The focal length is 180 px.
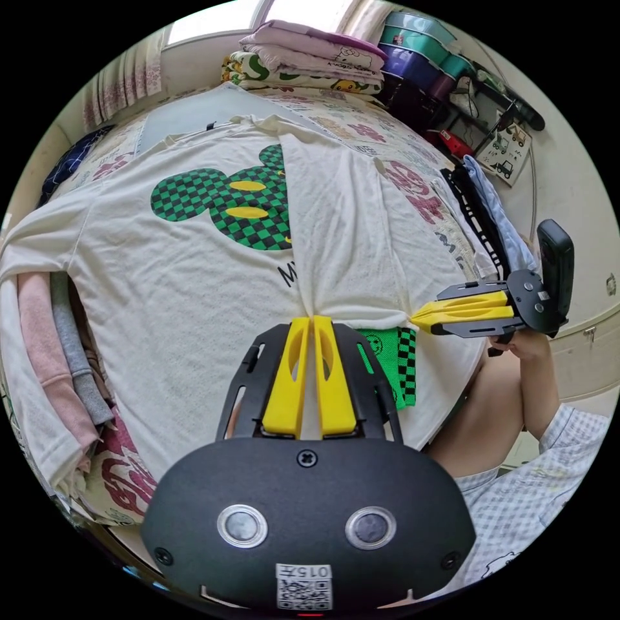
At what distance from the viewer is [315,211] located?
247 millimetres

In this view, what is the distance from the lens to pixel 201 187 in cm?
23.4

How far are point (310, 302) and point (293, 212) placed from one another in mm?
141

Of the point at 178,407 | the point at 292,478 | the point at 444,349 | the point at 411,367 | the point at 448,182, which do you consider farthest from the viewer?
the point at 448,182

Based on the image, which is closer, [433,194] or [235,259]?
[235,259]

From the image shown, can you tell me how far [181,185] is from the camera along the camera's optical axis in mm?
224

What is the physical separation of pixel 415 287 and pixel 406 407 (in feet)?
0.631

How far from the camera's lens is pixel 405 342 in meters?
0.226

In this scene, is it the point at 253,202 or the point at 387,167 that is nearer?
the point at 253,202

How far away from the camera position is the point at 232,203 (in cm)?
23.6

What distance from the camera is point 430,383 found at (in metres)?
0.239

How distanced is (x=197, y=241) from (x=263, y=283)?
118 millimetres

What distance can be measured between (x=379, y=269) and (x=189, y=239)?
0.285 metres

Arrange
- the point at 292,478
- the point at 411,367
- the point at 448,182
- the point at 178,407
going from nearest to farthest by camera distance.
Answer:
the point at 292,478, the point at 178,407, the point at 411,367, the point at 448,182

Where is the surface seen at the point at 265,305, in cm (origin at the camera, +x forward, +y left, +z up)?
(21.2, 5.4, 1.2)

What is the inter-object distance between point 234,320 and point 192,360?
0.069 metres

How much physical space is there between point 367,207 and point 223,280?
278mm

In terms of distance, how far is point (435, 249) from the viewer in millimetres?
320

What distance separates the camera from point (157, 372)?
0.165 meters

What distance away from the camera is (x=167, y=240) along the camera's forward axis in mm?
201

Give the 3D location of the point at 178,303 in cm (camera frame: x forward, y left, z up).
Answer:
(18.8, 16.3, 1.4)

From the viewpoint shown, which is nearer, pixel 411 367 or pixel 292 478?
pixel 292 478

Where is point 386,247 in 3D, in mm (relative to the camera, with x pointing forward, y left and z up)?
(280, -128, 115)
